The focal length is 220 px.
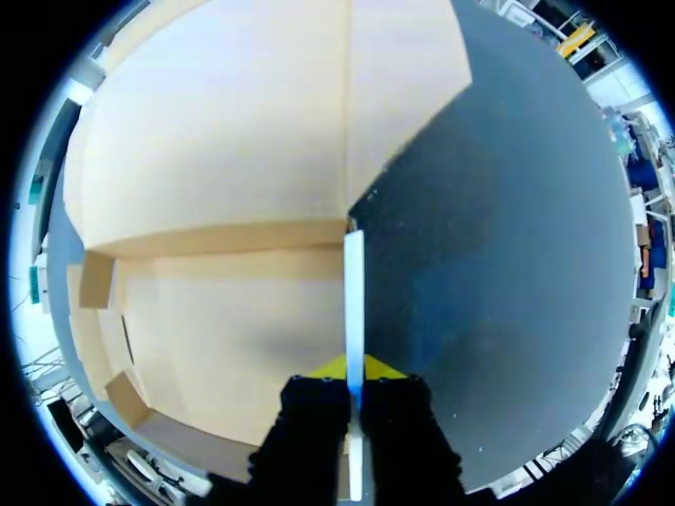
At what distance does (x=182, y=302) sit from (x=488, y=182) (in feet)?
0.643

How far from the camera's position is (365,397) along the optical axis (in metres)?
0.070

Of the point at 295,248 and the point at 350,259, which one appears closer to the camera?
the point at 350,259

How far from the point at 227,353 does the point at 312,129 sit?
134 millimetres

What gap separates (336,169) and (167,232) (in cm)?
11.1

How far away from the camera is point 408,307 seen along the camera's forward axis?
107 mm

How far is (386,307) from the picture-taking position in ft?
0.349

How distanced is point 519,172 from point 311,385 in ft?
0.558

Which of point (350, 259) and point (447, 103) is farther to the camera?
point (447, 103)

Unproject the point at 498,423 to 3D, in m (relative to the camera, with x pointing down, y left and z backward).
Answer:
(0.120, -0.115, -0.114)

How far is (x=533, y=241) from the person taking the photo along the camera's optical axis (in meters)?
0.107

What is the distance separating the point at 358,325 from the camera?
71 millimetres

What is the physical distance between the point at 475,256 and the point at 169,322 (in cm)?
18.9

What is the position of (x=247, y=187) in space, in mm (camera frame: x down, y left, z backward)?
(-44, 56, -102)

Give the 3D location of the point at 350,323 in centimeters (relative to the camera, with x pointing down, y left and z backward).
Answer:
(1.7, 0.1, -7.2)

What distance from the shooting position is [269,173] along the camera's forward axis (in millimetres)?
102

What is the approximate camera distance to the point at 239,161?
0.333 ft

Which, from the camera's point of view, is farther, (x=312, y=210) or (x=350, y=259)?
(x=312, y=210)

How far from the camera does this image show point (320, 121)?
0.330ft

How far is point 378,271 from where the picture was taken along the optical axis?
0.346ft

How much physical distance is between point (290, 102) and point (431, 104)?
8.6 cm
